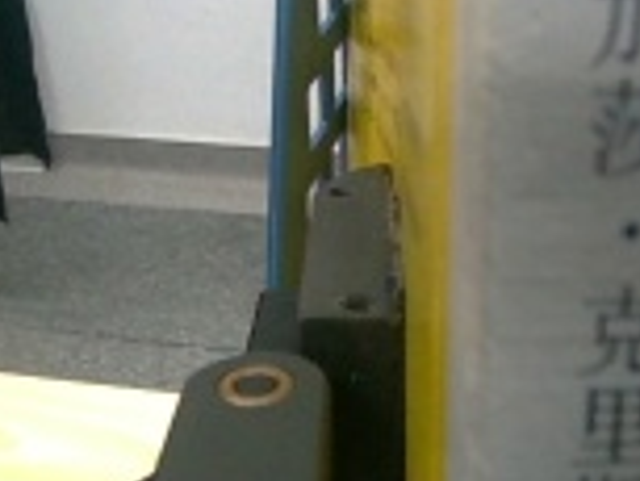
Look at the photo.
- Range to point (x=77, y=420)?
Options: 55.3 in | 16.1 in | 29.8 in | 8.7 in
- 16.1 in
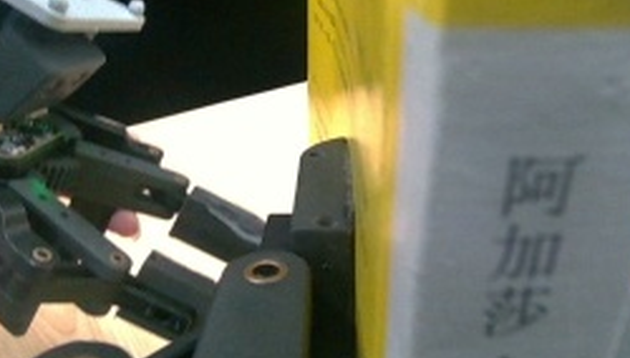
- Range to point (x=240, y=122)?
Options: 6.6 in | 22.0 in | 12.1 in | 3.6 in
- 22.0 in
